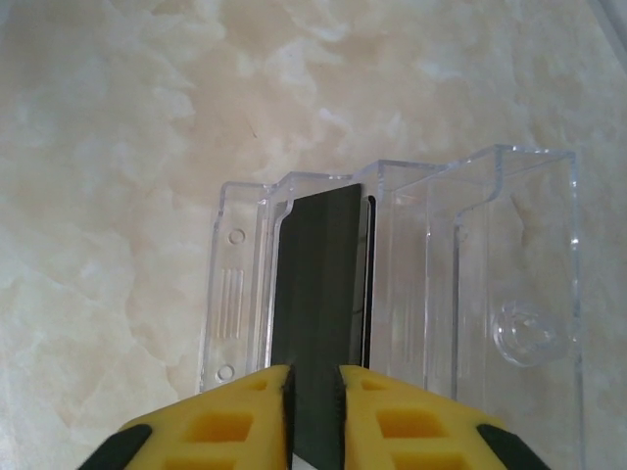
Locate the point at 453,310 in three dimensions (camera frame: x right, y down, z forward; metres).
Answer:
(0.071, 0.037, 0.196)

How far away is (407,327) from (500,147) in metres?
0.11

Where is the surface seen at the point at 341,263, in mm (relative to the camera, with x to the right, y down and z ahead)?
(9, 8, 119)

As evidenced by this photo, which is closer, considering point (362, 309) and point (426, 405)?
point (426, 405)

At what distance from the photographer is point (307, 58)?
0.651ft

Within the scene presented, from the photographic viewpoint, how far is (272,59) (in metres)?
0.20

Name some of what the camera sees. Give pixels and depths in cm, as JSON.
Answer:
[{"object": "dark card", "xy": [318, 275], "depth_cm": 12.8}]

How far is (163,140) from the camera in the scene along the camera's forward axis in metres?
0.18

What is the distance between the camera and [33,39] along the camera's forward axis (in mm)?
175

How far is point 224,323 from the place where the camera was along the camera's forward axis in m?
0.17

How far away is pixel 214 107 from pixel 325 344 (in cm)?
12.9

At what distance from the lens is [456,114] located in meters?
0.21

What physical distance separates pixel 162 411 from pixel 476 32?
244 millimetres

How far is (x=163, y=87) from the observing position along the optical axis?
0.18 metres

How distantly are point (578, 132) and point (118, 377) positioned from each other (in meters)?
0.28

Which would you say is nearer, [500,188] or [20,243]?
[20,243]

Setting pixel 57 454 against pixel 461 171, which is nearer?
pixel 57 454

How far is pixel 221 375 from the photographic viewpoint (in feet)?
0.56
